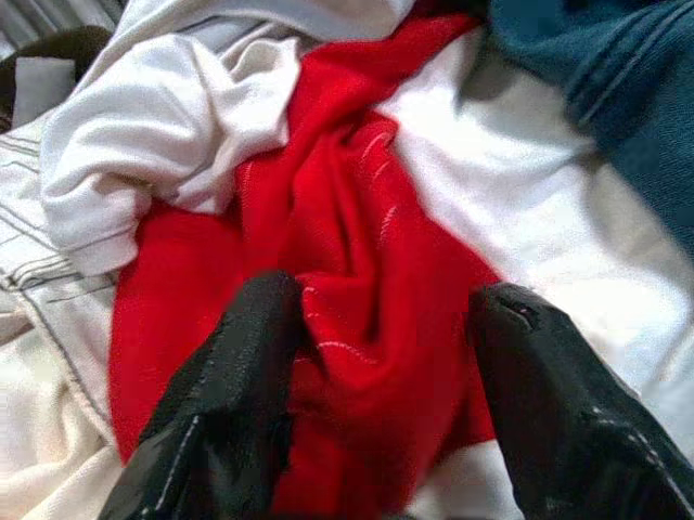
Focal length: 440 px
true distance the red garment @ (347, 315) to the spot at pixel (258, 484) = 38 mm
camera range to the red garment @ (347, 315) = 95 mm
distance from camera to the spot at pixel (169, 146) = 150 mm
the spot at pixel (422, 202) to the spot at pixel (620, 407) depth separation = 68 mm
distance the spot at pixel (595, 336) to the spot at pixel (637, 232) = 34 mm
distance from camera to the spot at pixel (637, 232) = 123 mm
